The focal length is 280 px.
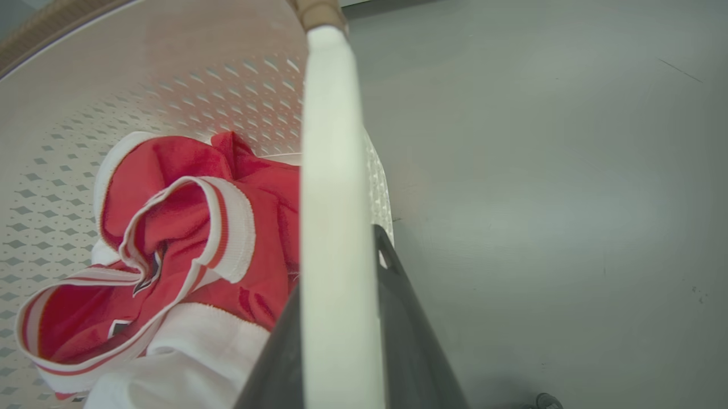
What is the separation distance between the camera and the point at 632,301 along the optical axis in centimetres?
28.1

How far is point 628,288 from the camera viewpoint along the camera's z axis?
0.913ft

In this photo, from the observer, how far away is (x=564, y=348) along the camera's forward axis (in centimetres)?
28.9

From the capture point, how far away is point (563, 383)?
0.297 meters

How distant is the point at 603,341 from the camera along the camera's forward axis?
0.290 metres

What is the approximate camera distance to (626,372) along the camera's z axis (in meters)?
0.283
